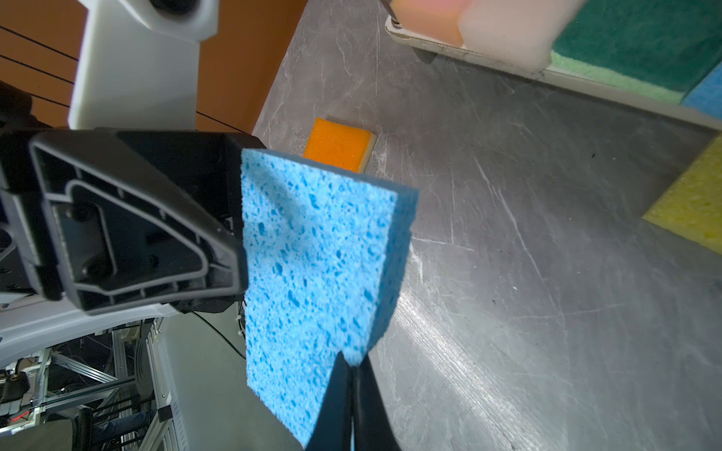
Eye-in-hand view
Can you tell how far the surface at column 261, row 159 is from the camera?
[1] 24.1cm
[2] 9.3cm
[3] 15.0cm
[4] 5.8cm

[2] 9.3cm

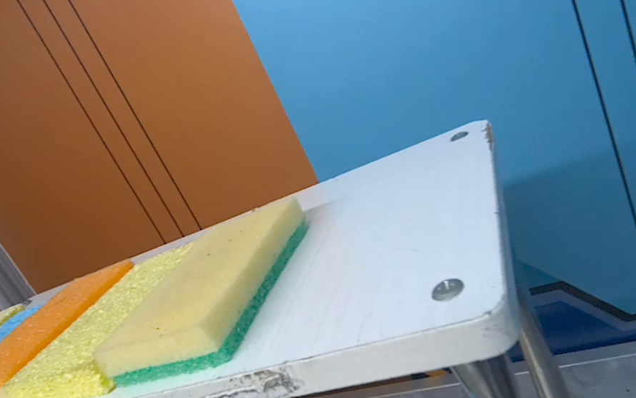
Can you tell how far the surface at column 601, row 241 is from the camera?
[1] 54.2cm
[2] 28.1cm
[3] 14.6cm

[1] 54.2cm

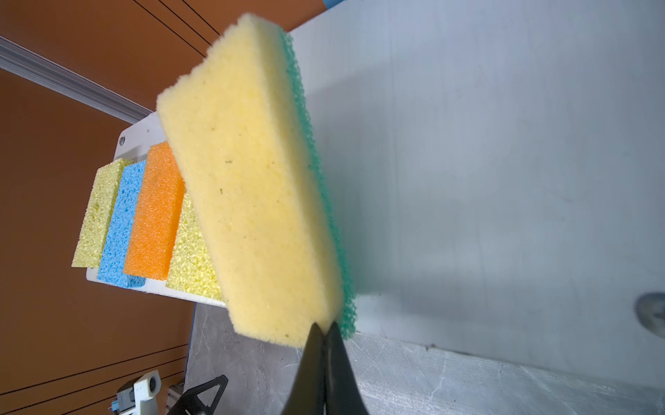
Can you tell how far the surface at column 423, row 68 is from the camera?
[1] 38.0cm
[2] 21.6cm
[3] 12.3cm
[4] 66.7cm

[3] 12.3cm

